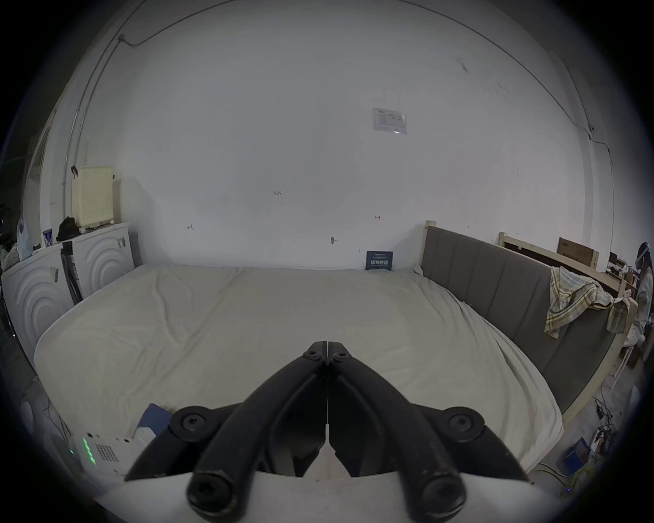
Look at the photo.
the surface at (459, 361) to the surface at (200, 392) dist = 682 mm.
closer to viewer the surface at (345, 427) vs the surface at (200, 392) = The surface at (345, 427).
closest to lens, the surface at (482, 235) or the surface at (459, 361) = The surface at (459, 361).
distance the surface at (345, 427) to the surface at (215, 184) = 1337 mm.
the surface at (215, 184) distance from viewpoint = 1041 mm.
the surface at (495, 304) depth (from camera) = 510 mm.
